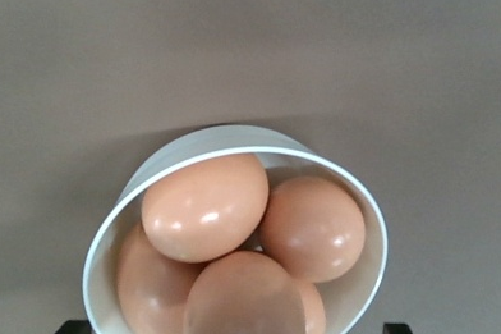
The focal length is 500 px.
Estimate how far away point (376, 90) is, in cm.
21.9
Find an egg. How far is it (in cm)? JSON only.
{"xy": [201, 211], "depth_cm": 16.9}
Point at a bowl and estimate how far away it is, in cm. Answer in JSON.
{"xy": [110, 326], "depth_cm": 19.2}
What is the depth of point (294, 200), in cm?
19.3
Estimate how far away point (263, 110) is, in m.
0.212
